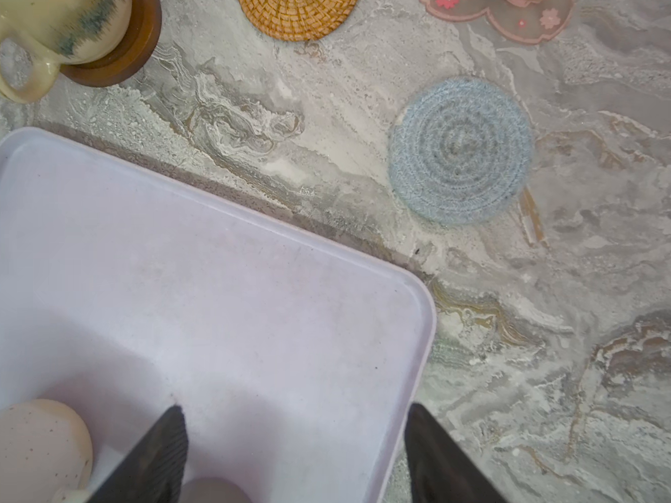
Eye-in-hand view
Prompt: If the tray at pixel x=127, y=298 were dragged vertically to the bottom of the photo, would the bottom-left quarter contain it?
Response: Yes.

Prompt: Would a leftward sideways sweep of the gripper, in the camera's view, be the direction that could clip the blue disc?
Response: No.

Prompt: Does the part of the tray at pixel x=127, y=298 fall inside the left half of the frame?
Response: Yes.

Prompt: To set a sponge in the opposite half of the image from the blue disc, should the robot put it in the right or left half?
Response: Left.

